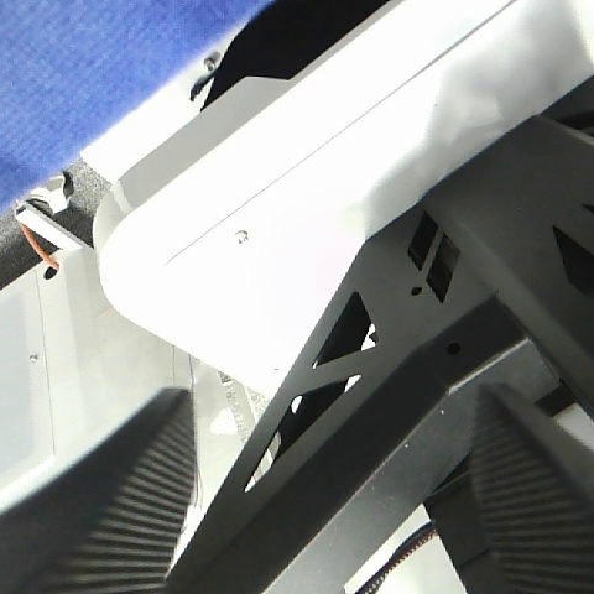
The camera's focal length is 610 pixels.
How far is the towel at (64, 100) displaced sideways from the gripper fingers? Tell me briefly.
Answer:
Around 0.043 metres to the left.
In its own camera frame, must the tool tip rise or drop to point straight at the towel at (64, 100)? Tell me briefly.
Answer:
Shift up.
